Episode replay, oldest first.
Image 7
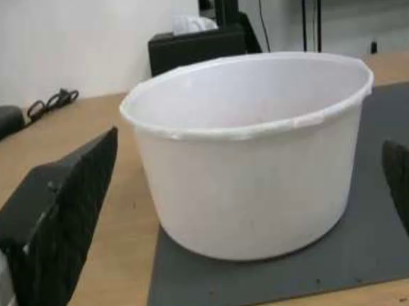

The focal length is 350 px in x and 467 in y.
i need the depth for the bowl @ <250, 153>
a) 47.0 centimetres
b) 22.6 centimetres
b
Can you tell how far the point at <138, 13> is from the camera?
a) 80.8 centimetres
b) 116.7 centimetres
a
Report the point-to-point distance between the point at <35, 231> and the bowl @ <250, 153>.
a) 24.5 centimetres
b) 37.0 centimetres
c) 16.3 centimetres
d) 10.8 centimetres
c
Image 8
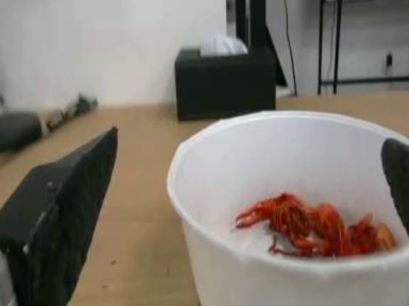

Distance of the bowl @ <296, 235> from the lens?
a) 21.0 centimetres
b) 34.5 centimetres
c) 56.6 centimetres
b
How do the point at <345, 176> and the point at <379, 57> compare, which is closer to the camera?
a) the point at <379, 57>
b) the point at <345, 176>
b
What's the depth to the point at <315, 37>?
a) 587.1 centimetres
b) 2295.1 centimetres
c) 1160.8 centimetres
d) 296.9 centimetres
d
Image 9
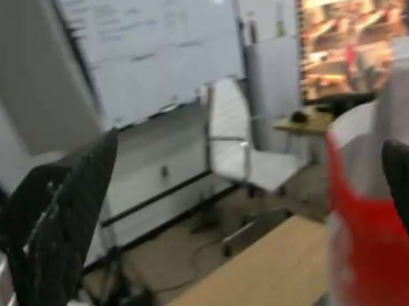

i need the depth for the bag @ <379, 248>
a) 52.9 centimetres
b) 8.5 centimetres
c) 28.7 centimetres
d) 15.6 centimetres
c
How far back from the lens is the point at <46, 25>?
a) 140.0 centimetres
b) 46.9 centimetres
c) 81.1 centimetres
a
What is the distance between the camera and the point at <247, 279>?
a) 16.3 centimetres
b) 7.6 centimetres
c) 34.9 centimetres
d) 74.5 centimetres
d
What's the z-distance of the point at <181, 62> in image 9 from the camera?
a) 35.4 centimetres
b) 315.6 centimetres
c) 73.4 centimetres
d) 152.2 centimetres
b
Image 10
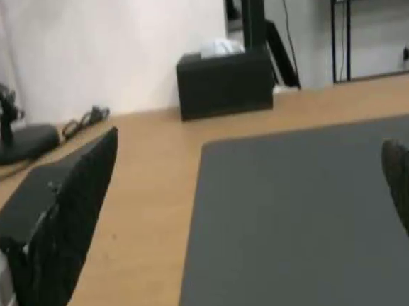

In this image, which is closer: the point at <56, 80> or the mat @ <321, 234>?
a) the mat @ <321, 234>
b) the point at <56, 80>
a
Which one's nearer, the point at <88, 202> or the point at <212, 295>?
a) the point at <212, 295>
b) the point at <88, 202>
b
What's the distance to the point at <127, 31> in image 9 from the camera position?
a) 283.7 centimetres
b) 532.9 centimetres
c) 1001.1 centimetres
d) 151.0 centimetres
a
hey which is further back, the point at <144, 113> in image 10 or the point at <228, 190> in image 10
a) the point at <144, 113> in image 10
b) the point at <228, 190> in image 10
a
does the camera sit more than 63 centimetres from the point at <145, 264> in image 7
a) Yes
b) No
b
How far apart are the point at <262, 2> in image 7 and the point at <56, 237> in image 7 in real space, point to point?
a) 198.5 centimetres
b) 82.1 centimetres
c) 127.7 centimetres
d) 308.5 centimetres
d
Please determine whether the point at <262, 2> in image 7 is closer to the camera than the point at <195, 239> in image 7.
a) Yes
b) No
b
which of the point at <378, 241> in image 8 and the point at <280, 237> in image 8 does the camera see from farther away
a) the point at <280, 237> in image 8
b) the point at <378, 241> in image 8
a
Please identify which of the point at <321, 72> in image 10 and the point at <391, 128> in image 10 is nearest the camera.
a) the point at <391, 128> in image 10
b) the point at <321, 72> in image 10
a
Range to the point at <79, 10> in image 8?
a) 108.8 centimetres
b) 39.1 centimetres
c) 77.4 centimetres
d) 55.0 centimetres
c
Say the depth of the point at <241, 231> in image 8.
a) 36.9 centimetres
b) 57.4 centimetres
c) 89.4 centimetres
a
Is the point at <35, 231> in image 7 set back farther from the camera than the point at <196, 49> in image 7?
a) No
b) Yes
a
